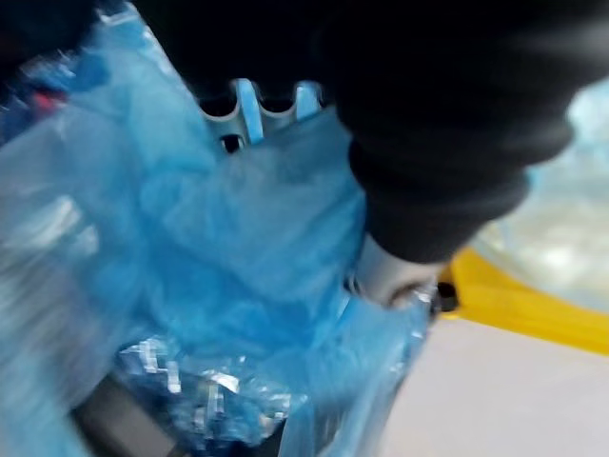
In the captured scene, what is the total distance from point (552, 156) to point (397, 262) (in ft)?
0.116

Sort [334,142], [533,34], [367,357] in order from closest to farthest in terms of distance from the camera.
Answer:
[533,34] < [334,142] < [367,357]

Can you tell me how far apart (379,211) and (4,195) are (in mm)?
144

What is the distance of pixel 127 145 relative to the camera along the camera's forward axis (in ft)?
0.389

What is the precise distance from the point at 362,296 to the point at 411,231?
0.115 ft

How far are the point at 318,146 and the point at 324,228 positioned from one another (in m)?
0.024

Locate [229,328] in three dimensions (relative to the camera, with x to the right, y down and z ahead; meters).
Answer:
(-0.036, 0.040, 0.126)

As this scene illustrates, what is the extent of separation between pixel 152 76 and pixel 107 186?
0.160ft

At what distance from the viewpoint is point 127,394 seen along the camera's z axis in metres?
0.102

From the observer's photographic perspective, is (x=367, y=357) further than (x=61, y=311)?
Yes

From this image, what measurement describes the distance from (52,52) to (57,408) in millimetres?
144

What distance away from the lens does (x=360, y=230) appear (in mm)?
85

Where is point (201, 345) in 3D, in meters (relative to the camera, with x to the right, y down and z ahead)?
(-0.049, 0.048, 0.127)

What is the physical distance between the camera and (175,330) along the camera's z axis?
0.125 metres

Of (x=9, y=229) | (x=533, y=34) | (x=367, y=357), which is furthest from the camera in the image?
(x=367, y=357)

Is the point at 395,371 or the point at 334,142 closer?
the point at 334,142

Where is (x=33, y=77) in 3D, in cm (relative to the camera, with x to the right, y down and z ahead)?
(-12.4, -7.0, 12.6)

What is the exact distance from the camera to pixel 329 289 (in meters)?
0.103

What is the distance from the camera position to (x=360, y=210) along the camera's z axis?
0.081 m

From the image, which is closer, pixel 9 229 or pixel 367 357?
pixel 9 229

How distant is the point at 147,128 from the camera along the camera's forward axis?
116 mm

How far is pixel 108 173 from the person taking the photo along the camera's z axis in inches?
4.73

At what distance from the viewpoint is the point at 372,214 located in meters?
0.064
